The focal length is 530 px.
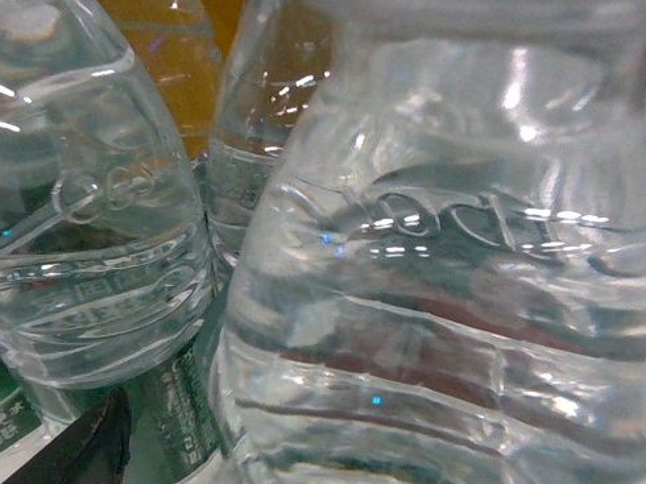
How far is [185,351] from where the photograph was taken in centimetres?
13.9

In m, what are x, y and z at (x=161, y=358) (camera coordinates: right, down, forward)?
(-0.042, 0.030, 0.134)

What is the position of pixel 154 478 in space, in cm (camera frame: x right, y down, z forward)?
(-5.3, 7.4, 15.8)

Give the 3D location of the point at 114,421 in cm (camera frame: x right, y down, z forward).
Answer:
(-3.6, 3.1, 8.7)

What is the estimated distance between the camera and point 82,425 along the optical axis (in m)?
0.082

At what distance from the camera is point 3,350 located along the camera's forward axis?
0.414 feet

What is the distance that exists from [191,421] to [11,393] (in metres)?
0.061

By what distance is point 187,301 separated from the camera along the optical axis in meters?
0.136

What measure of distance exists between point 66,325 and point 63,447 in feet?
0.175

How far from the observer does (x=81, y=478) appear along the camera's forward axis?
0.075 meters

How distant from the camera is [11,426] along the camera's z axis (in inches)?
6.48

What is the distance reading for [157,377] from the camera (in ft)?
0.446

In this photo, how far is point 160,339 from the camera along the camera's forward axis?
13.2 centimetres

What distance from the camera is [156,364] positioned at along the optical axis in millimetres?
134

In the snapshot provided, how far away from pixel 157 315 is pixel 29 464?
0.059 meters

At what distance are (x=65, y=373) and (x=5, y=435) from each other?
65 millimetres
